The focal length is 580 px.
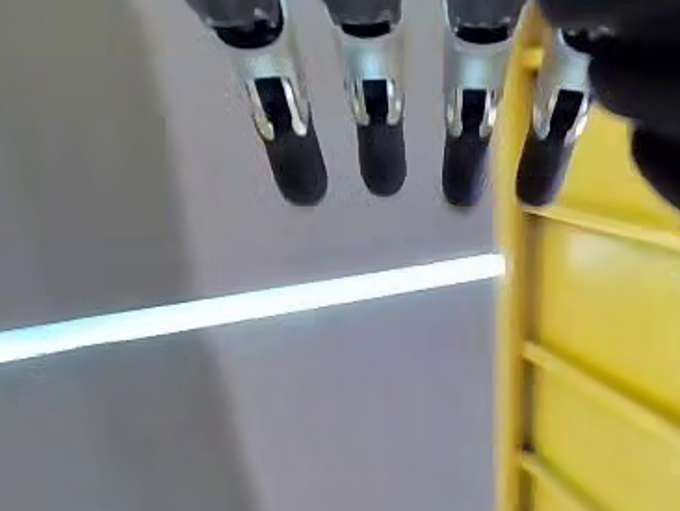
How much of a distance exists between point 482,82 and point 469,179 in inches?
1.52

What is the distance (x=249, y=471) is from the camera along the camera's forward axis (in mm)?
778

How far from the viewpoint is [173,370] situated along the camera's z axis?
0.727 metres

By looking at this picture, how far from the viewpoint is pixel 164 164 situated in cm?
68.5

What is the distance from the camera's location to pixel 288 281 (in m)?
0.751

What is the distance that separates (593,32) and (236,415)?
75.2 centimetres

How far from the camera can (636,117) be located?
6.3cm

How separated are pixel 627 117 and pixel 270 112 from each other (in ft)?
0.328

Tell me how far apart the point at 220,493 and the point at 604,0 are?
2.682 feet

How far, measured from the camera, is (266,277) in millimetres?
742

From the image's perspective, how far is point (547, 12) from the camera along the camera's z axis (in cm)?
6.7

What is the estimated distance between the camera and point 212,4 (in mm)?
104

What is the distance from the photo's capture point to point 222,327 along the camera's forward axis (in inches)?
28.92

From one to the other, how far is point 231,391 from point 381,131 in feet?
2.042

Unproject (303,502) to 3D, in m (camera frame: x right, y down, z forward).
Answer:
(-0.055, 0.359, 0.810)

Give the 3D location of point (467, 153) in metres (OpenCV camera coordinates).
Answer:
(0.037, -0.029, 0.171)

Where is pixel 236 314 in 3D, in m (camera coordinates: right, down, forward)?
(-0.126, 0.077, 0.738)
